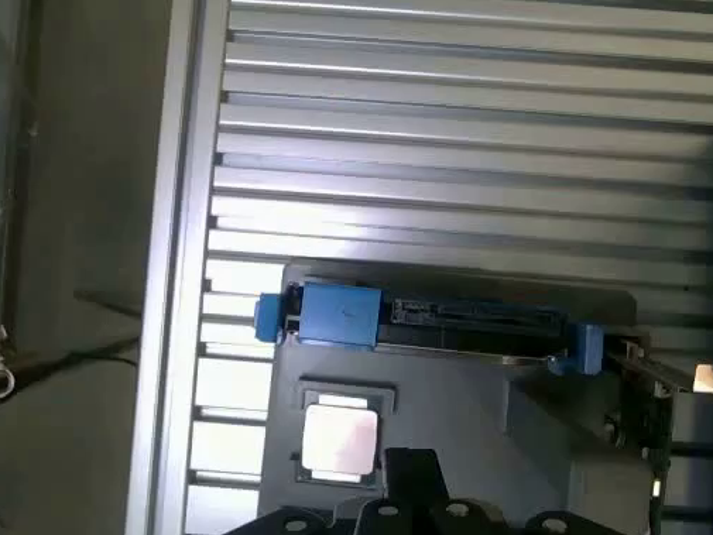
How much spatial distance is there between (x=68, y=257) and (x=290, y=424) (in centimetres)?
107.7

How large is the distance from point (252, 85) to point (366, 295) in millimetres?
222

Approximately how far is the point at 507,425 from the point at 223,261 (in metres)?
0.202

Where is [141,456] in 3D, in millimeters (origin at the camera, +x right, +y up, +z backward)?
(-134, -118, -351)

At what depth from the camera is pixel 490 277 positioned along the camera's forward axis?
0.346 metres

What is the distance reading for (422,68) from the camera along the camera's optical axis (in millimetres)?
352

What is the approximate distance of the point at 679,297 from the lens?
0.344 meters

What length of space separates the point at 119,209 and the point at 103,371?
35.7 cm

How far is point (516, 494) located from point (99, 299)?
1109 mm

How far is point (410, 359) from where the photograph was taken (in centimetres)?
34.1

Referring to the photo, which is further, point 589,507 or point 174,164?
point 174,164

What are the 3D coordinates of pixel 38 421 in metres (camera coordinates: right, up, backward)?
(-0.697, -0.338, -1.230)

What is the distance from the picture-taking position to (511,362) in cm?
19.5

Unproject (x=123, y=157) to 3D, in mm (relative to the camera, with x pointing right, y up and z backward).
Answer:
(-518, 245, -1233)

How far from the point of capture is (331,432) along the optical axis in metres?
0.327

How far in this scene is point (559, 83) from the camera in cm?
34.8

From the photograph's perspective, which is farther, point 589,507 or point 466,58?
point 466,58

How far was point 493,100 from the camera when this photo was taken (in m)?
0.350

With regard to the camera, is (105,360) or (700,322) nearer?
(700,322)

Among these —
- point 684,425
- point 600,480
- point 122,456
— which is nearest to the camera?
point 600,480

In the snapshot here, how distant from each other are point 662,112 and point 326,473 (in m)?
0.306

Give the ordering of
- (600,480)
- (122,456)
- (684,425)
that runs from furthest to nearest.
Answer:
1. (122,456)
2. (684,425)
3. (600,480)

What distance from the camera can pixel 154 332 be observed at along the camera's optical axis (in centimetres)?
35.2
